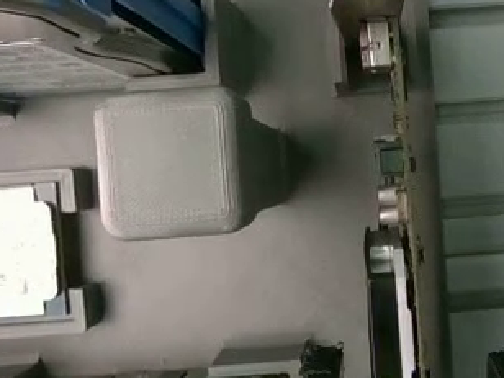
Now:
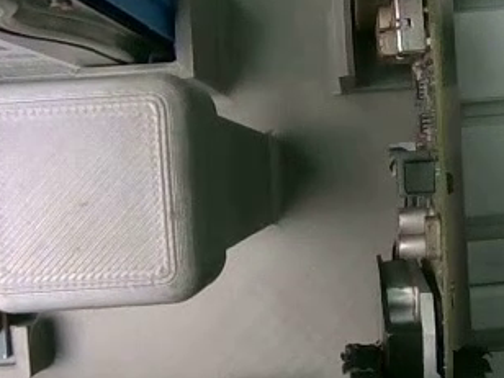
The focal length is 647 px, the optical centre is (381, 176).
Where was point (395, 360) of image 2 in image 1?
[375, 300]
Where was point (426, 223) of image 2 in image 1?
[396, 196]
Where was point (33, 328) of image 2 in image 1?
[87, 290]
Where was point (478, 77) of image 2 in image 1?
[452, 83]
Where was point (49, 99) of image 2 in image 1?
[148, 104]
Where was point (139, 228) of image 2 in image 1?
[205, 185]
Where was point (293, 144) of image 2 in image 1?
[297, 137]
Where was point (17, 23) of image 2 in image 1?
[95, 47]
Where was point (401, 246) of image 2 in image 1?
[381, 215]
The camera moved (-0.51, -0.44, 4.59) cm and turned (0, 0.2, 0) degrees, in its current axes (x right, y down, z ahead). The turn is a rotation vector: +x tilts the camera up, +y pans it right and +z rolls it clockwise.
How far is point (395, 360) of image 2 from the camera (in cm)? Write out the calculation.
In image 1: (375, 300)
Lens distortion: small
With the camera's turn undone = (375, 300) rotated by (0, -0.2, 0) degrees = (373, 300)
Disparity in y = 300 − 360 = -60 px
Pixels from centre = 300 − 176 = 124 px
Depth = (focal length × move down − pixels from centre × move ahead) ÷ disparity = (647 × (-0.44) − 124 × 4.59) ÷ (-60) = (-284.68 − 569.16) ÷ (-60) = -853.84 ÷ (-60) = 14.2 cm
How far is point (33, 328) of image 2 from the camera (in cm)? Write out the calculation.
In image 1: (87, 290)
Lens distortion: small
With the camera's turn undone = (87, 290) rotated by (0, -0.2, 0) degrees = (84, 290)
Disparity in x = 84 − 33 = 51 px
Pixels from centre = 84 − 381 = -297 px
Depth = (focal length × move right − pixels from centre × move ahead) ÷ disparity = (647 × (-0.51) − (-297) × 4.59) ÷ 51 = (-329.97 − (-1363.23)) ÷ 51 = 1033.26 ÷ 51 = 20.3 cm
